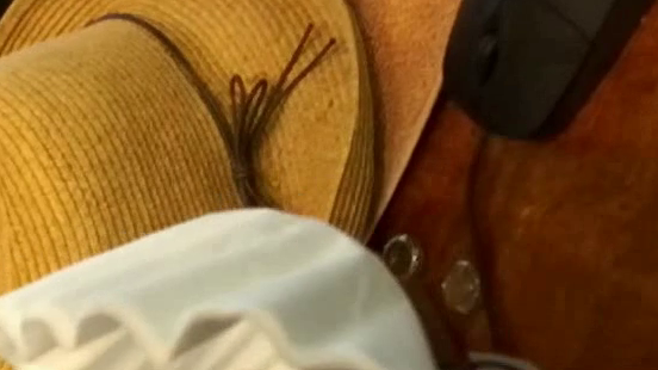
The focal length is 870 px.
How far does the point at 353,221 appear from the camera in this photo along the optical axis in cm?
32.9

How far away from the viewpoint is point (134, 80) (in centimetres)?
35.5

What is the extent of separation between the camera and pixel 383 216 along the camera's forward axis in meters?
0.36

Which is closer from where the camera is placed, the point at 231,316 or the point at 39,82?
the point at 231,316

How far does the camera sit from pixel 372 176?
0.34 meters

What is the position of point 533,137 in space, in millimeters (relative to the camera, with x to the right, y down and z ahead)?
(66, -15, 297)

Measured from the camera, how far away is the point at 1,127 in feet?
1.07

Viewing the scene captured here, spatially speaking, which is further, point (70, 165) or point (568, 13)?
point (70, 165)

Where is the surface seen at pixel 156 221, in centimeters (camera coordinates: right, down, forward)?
(-6.7, 1.4, 33.6)

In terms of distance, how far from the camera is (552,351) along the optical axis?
29.0 centimetres

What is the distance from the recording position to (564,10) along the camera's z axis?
27.7cm

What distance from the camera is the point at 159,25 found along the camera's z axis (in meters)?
0.40

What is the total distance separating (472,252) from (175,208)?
0.12 meters

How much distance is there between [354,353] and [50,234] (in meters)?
0.21

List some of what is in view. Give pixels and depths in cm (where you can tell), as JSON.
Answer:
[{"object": "straw hat", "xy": [79, 161], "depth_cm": 32.1}, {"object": "white pleated paper", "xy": [246, 290]}]

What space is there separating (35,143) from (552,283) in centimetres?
19.0

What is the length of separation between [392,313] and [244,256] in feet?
0.11

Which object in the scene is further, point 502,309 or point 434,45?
point 434,45
